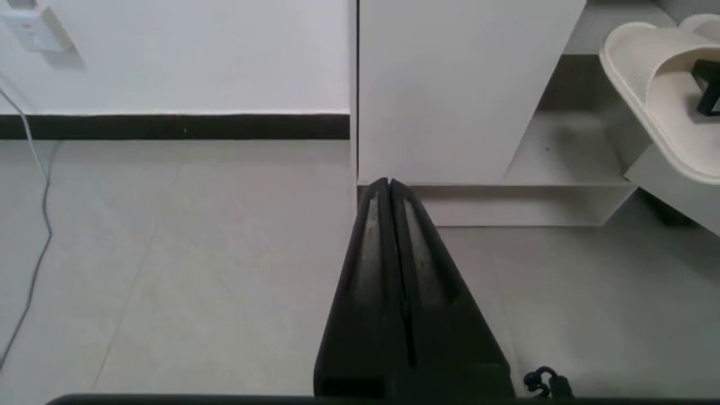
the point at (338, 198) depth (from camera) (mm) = 844
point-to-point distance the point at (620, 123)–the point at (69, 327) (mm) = 1112
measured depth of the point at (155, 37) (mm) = 741
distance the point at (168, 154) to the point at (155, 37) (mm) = 277
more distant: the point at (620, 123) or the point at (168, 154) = point at (168, 154)
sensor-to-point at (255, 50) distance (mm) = 765
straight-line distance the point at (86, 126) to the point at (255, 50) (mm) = 487
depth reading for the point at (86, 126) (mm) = 892
